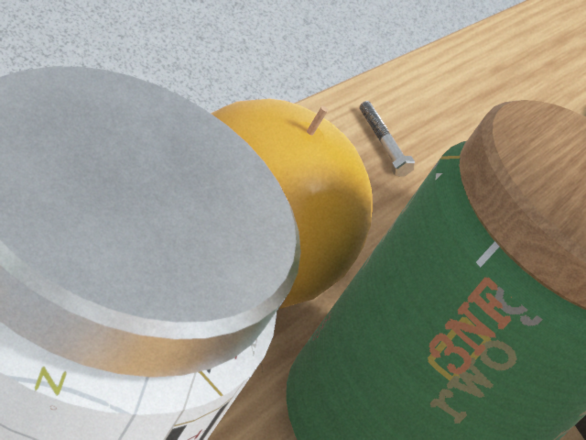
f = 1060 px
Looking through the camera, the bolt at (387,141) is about 46.9 centimeters away.
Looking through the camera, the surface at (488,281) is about 26.2 centimeters away.
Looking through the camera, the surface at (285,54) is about 206.8 centimeters away.
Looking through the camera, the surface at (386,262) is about 29.4 centimeters away.
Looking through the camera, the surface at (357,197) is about 33.5 centimeters away.
